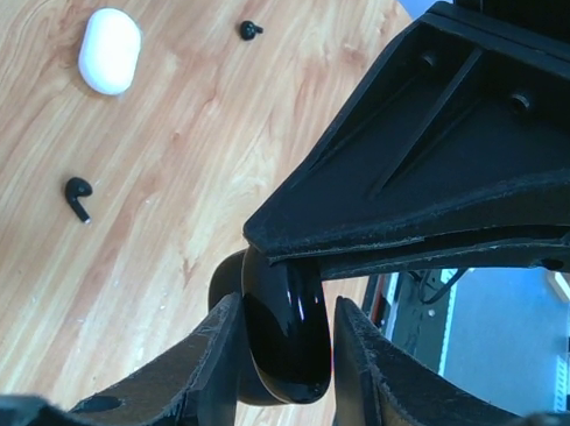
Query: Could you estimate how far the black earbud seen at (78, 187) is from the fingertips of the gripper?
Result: 25.4 centimeters
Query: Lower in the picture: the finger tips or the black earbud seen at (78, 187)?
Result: the finger tips
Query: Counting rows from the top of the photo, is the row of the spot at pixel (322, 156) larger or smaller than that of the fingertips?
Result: smaller
